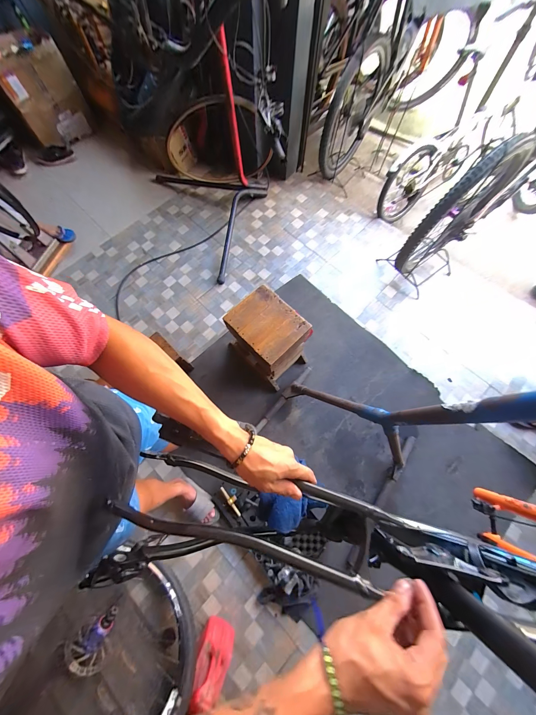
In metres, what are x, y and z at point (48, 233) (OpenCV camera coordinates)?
(-1.440, -0.810, 1.651)

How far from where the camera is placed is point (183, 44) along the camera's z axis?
89.3 cm

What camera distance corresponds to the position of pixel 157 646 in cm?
102.4

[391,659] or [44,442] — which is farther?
[44,442]

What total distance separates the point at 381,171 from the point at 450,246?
3.061 feet

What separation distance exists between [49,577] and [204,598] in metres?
1.164

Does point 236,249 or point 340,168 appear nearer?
point 236,249

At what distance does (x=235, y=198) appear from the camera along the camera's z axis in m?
1.765

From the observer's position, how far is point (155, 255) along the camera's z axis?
179.6cm

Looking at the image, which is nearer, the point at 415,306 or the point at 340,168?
the point at 415,306

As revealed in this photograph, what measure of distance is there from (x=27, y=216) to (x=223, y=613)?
217.0 centimetres

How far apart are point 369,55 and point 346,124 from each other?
328mm

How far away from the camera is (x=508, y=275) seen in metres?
1.728

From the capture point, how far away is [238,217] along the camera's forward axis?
1.906 meters

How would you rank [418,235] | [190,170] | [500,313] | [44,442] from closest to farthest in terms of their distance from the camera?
1. [44,442]
2. [418,235]
3. [500,313]
4. [190,170]

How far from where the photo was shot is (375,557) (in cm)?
45.0

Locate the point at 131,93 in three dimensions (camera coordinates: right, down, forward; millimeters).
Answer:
(-785, -1507, 1447)

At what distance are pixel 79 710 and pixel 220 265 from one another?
1939 mm

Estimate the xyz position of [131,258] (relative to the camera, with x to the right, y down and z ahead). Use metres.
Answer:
(-0.962, -0.700, 1.781)

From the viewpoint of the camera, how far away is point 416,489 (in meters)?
1.301

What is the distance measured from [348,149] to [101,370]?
8.247 feet

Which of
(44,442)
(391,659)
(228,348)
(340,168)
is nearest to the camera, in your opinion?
(391,659)

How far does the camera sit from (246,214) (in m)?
1.904
